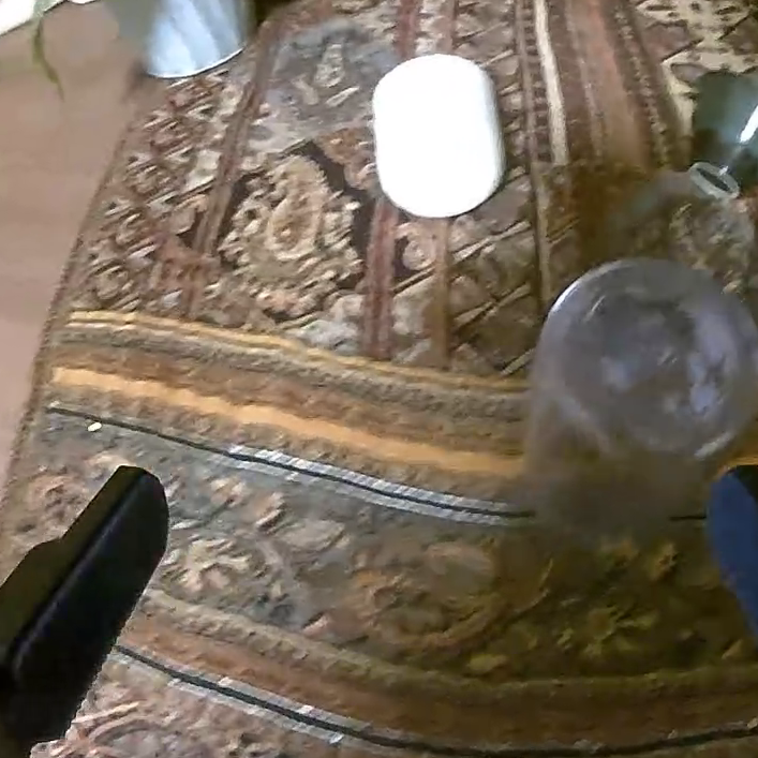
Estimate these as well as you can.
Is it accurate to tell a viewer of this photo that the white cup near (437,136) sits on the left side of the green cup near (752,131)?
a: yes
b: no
a
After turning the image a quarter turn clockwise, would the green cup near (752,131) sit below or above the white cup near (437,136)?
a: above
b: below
b
